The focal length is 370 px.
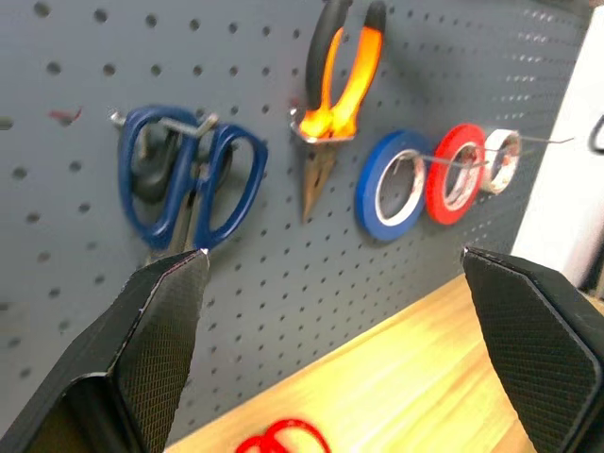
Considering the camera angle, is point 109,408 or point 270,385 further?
point 270,385

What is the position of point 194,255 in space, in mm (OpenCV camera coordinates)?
(-27, 7, 95)

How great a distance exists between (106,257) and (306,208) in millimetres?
154

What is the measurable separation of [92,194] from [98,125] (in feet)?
0.128

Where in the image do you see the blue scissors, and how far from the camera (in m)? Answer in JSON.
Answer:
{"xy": [184, 179], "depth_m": 0.199}

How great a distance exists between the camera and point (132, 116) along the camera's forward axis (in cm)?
18.4

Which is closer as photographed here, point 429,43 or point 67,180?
point 67,180

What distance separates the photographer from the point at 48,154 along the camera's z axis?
188 millimetres

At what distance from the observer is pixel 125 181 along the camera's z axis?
193mm

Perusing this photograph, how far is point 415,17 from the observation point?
317 mm

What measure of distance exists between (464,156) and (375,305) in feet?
0.682

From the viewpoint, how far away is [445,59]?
36.4 centimetres

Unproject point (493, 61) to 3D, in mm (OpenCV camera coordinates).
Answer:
(218, -190, 420)

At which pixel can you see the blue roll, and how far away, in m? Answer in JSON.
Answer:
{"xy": [394, 184], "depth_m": 0.381}

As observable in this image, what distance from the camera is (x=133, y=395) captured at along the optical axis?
62 millimetres

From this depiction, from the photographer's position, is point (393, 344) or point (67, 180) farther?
point (393, 344)

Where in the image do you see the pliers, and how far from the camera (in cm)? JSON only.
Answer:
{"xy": [355, 92], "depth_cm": 26.8}

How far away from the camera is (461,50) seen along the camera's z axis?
37.5 cm

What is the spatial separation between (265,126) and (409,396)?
30.4cm

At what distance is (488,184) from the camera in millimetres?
500
